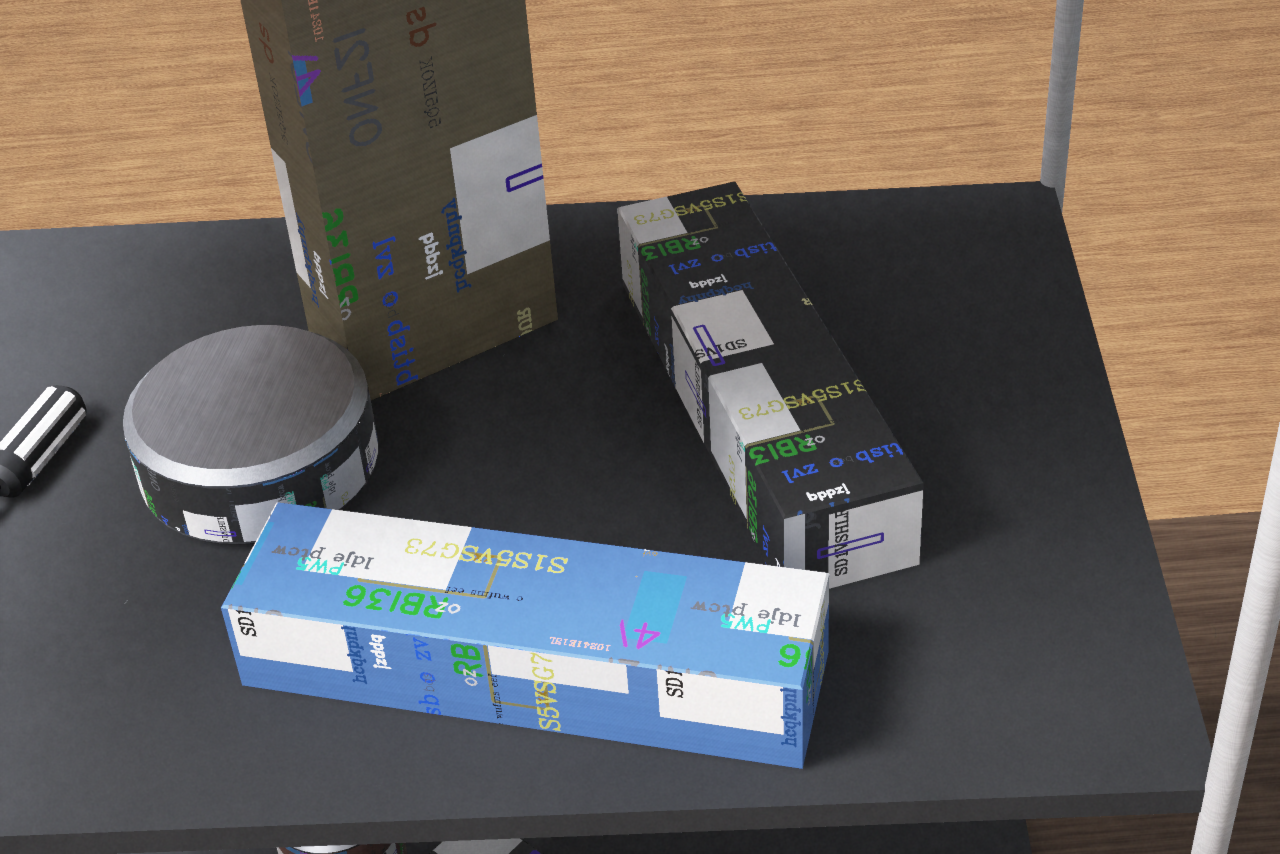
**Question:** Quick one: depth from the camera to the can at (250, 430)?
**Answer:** approx. 689 mm

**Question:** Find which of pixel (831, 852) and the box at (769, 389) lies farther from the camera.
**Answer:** pixel (831, 852)

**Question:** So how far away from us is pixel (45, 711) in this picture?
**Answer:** approx. 645 mm

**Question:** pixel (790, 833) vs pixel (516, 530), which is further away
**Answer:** pixel (790, 833)

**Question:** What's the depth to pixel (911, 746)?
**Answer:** approx. 616 mm

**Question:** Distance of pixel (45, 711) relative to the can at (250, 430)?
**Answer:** approx. 114 mm

